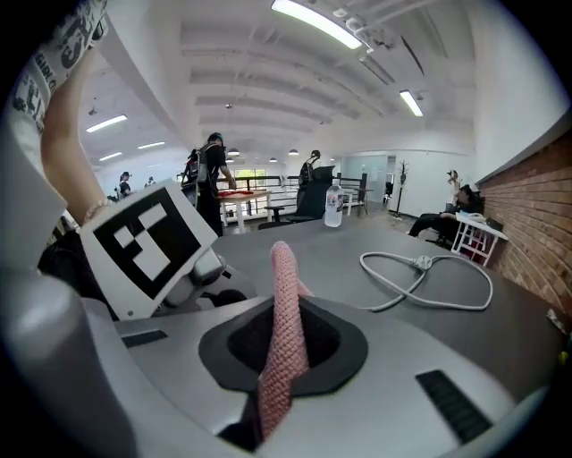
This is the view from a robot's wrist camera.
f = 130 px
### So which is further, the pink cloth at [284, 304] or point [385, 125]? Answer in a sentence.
Of the two, the pink cloth at [284, 304] and point [385, 125], the farther is point [385, 125].

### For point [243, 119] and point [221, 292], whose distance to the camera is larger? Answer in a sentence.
As for point [243, 119] and point [221, 292], the farther away is point [243, 119].

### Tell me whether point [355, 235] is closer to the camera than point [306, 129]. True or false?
True

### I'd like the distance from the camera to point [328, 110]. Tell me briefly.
The depth at point [328, 110] is 3.88 meters.

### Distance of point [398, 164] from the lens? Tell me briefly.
In camera coordinates, point [398, 164] has a depth of 3.80 meters.

